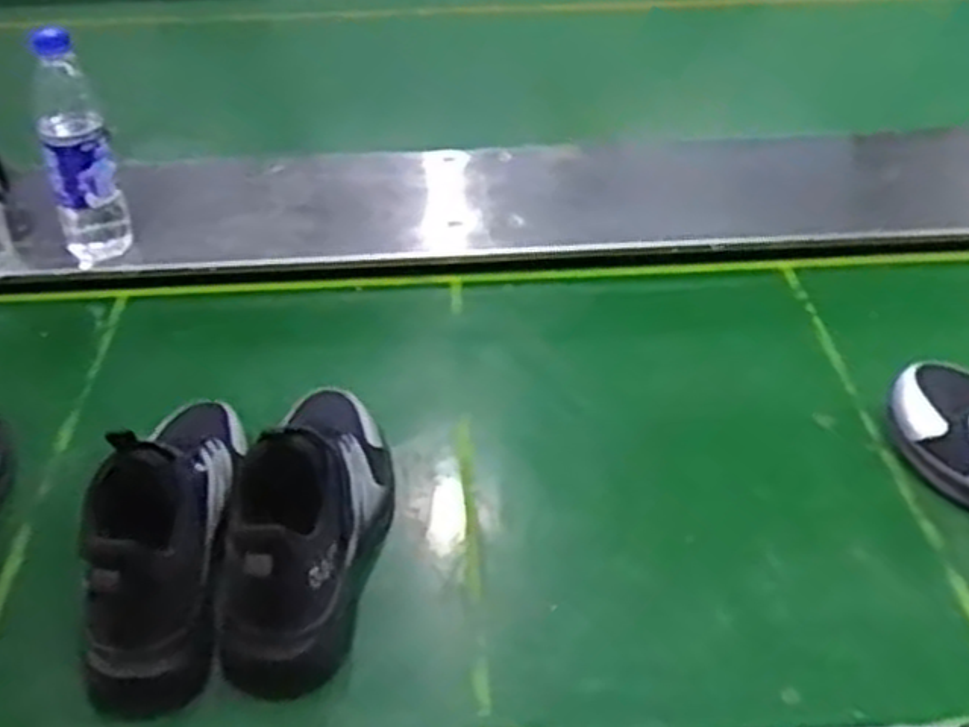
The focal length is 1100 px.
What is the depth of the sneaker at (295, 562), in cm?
75.4
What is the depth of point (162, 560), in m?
0.70
